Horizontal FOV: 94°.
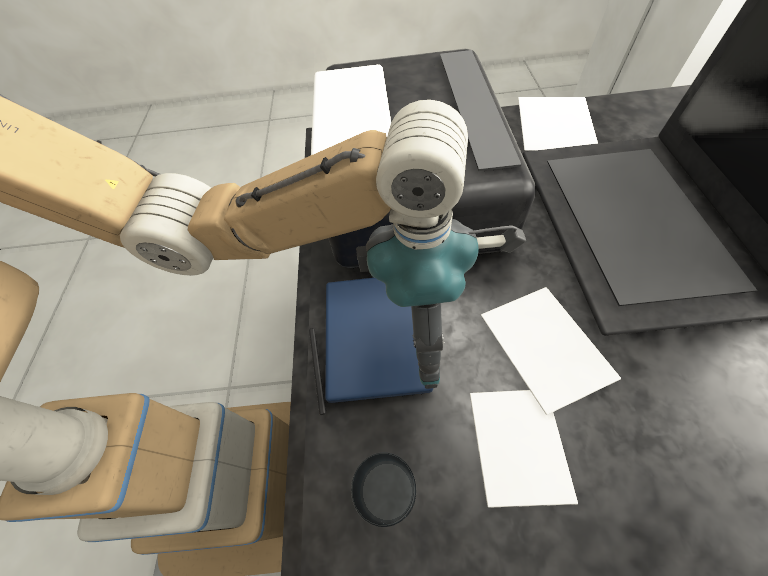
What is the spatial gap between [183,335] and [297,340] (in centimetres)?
128.1

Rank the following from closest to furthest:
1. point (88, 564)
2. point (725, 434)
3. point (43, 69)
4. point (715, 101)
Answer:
point (725, 434)
point (715, 101)
point (88, 564)
point (43, 69)

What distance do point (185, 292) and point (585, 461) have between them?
74.75 inches

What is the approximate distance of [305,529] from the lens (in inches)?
22.32

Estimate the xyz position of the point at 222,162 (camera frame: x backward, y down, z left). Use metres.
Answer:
(-2.426, -0.852, 1.096)

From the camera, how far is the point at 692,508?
0.55 meters

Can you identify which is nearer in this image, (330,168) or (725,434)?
(330,168)

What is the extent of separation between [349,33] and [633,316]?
9.041 feet

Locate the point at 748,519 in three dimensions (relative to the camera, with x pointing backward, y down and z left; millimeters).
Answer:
(-534, 346, -544)

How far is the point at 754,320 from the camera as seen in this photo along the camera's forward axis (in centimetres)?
69.5

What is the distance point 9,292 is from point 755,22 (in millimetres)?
1287

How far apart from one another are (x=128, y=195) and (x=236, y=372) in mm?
1363

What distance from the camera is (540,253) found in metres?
0.81

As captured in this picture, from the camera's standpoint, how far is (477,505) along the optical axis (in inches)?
22.34

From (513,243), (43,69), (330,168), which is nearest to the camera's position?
(330,168)

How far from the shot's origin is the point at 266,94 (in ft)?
9.32

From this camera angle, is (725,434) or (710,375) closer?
(725,434)

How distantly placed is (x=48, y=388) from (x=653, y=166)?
8.092ft

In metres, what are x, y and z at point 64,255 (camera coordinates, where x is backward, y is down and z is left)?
(-2.076, -0.189, 1.855)

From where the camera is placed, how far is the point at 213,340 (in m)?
1.71

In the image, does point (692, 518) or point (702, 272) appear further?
point (702, 272)

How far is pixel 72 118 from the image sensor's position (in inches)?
112.59

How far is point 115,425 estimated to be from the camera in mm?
602
